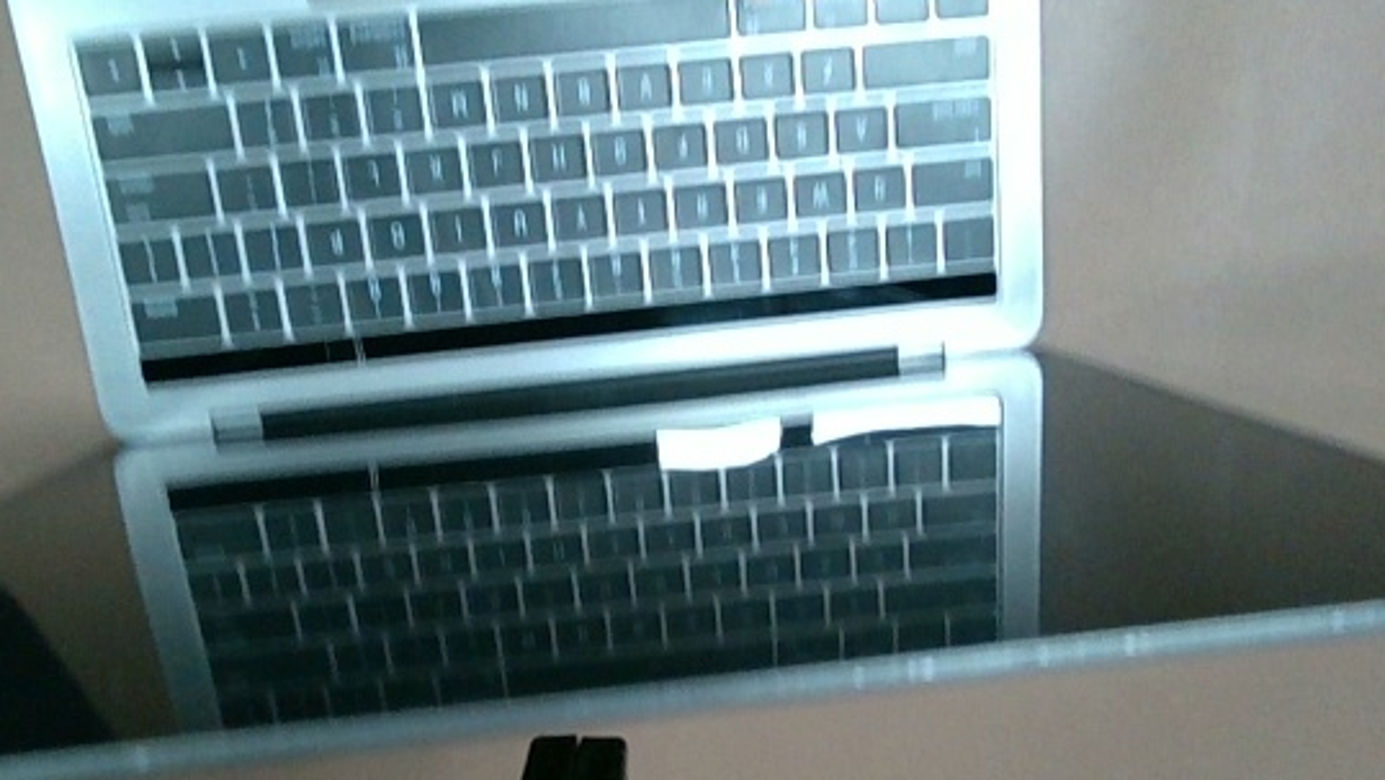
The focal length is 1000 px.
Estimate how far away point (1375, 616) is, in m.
0.186
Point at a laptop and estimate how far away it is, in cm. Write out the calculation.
Pixel: (464, 101)
Edge pixels: (37, 117), (1038, 117)
Size in the image = 1038 - 37 = 1001 px
Actual size: about 30.3 cm
Depth = focal length * actual size / size in the image = 1000 * 30.3 / 1001 = 30.3 cm
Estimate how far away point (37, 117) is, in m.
0.291
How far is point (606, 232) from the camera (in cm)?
31.0
